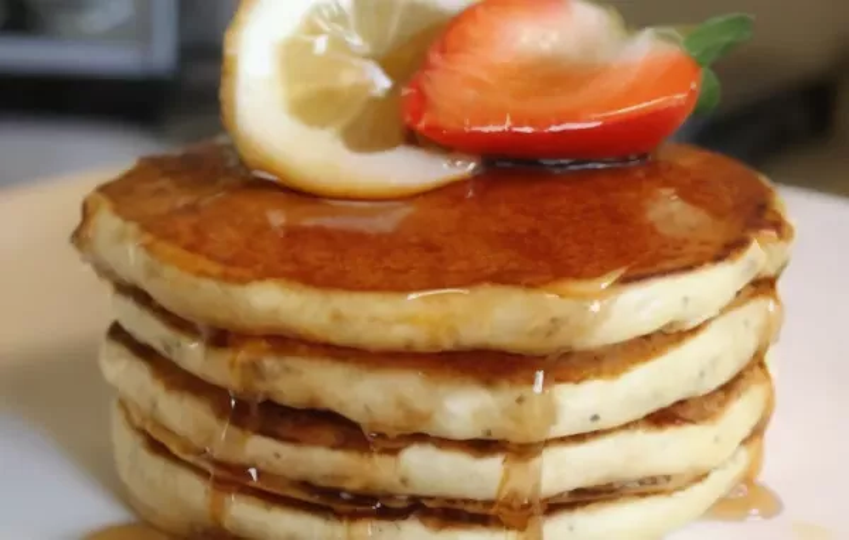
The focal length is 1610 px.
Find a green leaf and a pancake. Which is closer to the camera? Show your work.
Green leaf: at (718, 37), depth ~ 25.7 cm
Pancake: at (443, 250), depth ~ 22.6 cm
Comparison: 22.6 < 25.7
Closer: pancake
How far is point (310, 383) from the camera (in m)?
0.220
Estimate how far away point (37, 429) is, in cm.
26.4
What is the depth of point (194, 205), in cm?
24.7
